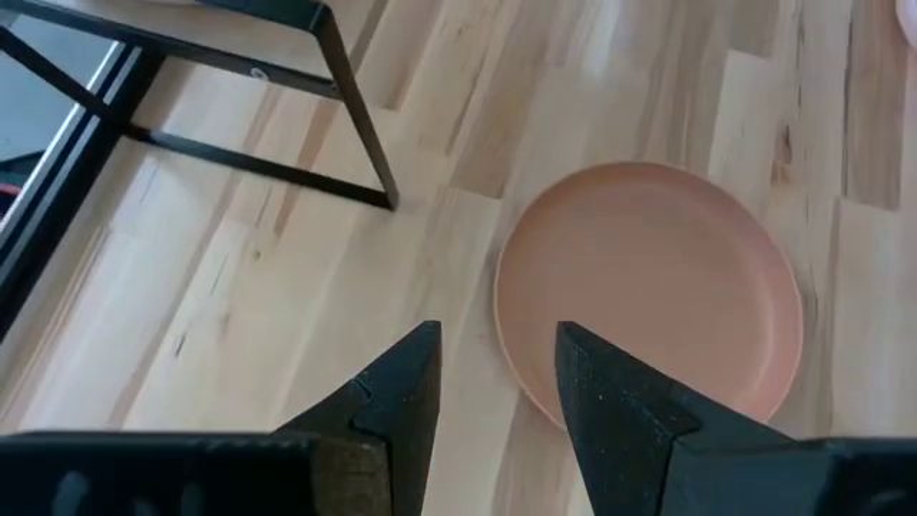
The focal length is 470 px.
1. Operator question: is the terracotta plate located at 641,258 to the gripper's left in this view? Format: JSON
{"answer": false}
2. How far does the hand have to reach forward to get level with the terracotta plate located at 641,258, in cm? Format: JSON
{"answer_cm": 19.5}
